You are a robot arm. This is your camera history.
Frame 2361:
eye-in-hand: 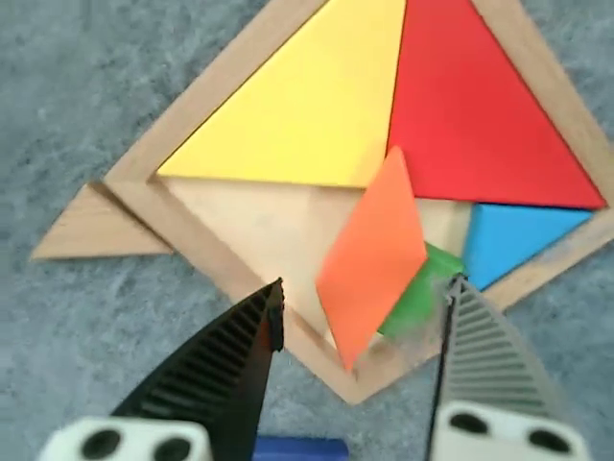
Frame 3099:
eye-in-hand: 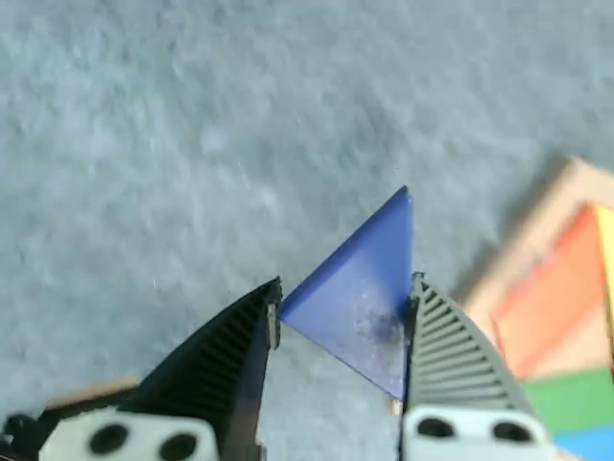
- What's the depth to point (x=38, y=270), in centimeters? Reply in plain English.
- The camera is 16.1 cm from point (x=38, y=270).
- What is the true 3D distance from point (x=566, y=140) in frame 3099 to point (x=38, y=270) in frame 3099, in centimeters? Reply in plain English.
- Estimated: 18.4 cm.
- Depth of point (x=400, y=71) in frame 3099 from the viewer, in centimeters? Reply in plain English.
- Approximately 12.1 cm.
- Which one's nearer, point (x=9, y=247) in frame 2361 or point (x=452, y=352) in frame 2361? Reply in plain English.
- Point (x=452, y=352) in frame 2361 sits closer.
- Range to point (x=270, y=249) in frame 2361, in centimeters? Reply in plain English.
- Depth: 14.9 cm.
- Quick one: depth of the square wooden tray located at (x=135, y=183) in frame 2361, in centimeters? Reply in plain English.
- Somewhere near 13.5 cm.
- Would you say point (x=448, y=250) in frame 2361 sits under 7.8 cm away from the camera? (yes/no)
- no
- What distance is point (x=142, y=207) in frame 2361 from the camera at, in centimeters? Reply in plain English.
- That's 13.8 cm.
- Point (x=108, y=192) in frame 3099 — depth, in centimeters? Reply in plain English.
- About 14.4 cm.
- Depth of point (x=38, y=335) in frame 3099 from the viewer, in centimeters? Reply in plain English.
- That's 17.8 cm.
